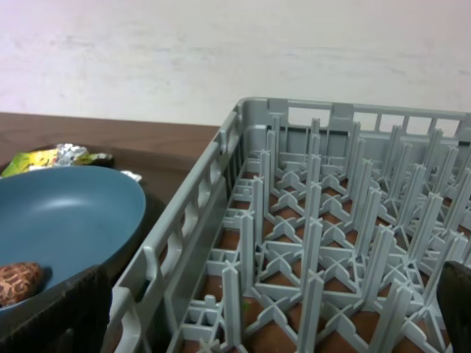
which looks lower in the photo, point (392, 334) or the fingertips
Point (392, 334)
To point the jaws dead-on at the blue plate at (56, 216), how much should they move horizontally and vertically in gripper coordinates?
25.1 cm left / 12.0 cm down
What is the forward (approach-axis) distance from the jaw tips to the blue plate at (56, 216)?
About 23.2 cm
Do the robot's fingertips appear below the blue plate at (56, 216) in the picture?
Yes
